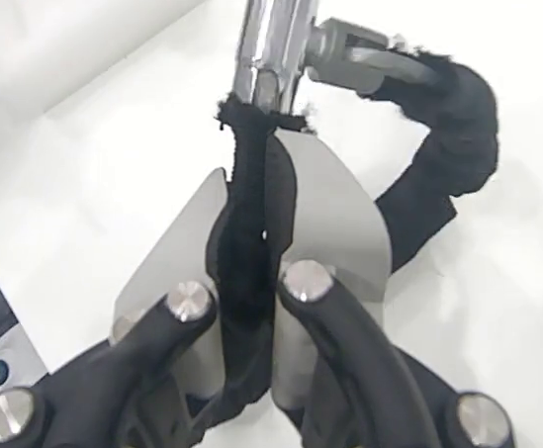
I need to know which of the spot at (210, 361) and the lock cylinder seen at (281, 13) is farther from the camera.
the lock cylinder seen at (281, 13)
Length of the straight line joining the spot at (374, 131) and the lock cylinder seen at (281, 13)? I need it in centimetres.
about 16.2 cm
Camera-to-spot at (392, 399) range? I need it in centimetres.
about 7.2 cm
How much distance separates the camera from the spot at (374, 131)? I need it in centimetres.
about 27.0 cm
Which of the spot at (21, 299) and the spot at (346, 322) is the camera farther from?
the spot at (21, 299)
Is the spot at (98, 366) farther from the camera than the spot at (275, 188)?
no
How far would I have to move to get from the spot at (98, 366) to the spot at (392, 399) in a straight line? I need it in centimetres.
about 4.5 cm
Please compute the straight-line distance between the spot at (275, 188) and the spot at (210, 361). I need it in centimetres.
about 4.7 cm
